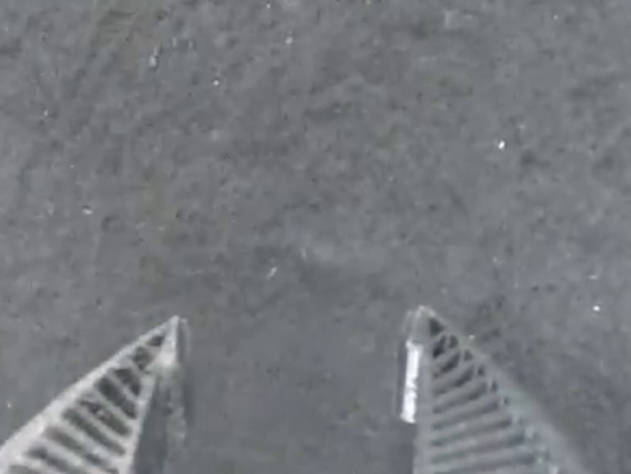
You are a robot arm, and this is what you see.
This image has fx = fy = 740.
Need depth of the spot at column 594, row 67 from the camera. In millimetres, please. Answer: 156 mm.
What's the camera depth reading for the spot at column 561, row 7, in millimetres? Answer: 158 mm.
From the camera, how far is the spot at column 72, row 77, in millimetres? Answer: 154 mm.
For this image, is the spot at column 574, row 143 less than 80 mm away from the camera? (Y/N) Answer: N.
